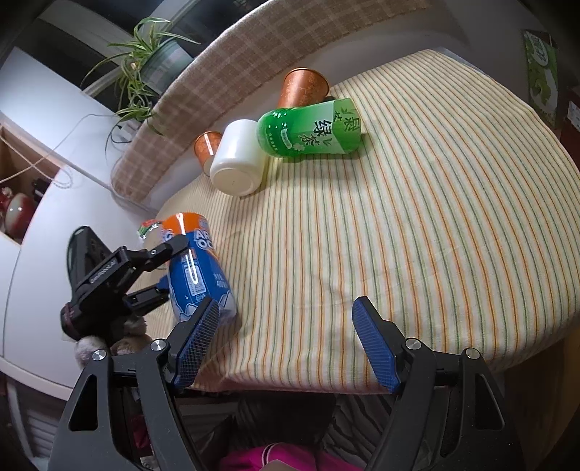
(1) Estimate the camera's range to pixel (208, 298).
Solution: 10.7 cm
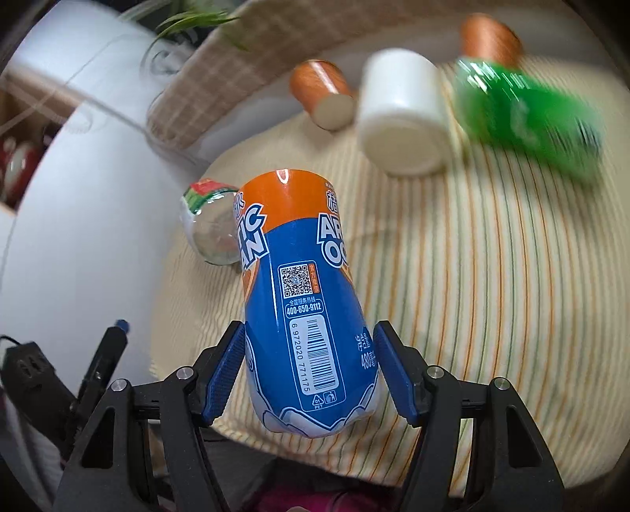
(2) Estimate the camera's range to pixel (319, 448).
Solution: 14.9 cm
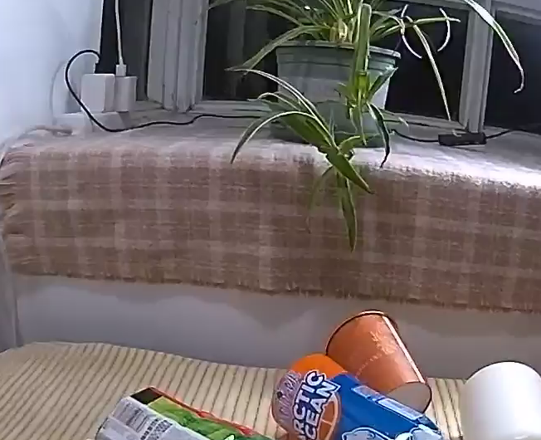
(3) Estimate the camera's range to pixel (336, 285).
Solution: 48.5 cm
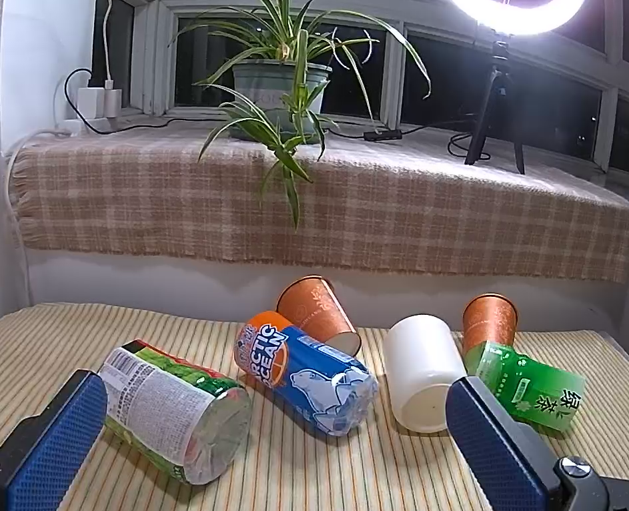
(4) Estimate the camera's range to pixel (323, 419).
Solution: 30.2 cm
